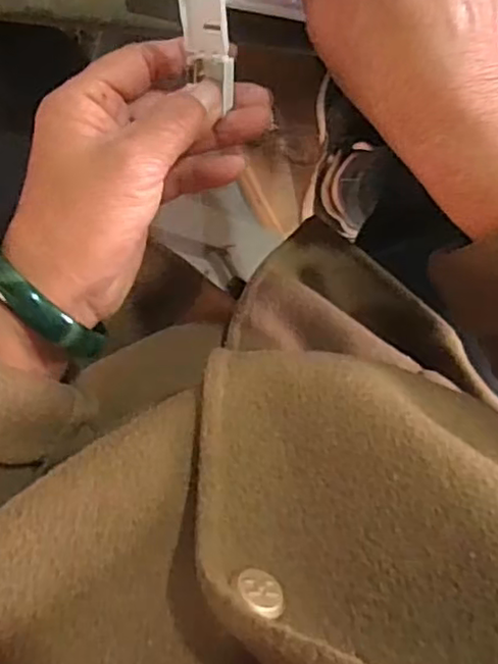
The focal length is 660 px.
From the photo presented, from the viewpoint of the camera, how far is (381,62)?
255 millimetres

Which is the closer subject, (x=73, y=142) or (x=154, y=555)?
(x=154, y=555)

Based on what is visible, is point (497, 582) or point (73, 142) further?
point (73, 142)

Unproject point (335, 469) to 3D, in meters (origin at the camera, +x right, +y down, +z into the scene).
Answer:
(0.027, 0.043, 0.221)

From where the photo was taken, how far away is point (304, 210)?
86.9 cm

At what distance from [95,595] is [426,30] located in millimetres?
224

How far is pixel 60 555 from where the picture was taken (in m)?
0.202

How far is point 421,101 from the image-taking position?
25.5 centimetres

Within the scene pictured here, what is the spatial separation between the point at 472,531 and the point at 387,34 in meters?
0.177

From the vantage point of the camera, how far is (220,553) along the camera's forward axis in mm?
207

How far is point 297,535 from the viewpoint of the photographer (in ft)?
0.701

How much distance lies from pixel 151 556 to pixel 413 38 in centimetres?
20.5

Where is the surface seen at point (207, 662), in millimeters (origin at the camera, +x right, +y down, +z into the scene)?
(-12, 87, 187)

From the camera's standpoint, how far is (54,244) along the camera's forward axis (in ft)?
0.797

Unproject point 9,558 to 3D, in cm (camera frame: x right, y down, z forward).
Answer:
(-7.0, 6.5, 19.5)

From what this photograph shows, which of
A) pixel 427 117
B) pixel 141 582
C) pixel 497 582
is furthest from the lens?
pixel 427 117

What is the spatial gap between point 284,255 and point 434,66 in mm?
219

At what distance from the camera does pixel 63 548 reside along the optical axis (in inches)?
7.99

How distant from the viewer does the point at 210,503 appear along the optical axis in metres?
0.218

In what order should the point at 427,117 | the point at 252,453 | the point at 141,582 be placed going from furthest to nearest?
the point at 427,117 → the point at 252,453 → the point at 141,582

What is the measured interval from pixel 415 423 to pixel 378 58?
0.458ft

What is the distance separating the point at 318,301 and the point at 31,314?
0.208 metres

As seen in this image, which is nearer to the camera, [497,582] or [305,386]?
[497,582]
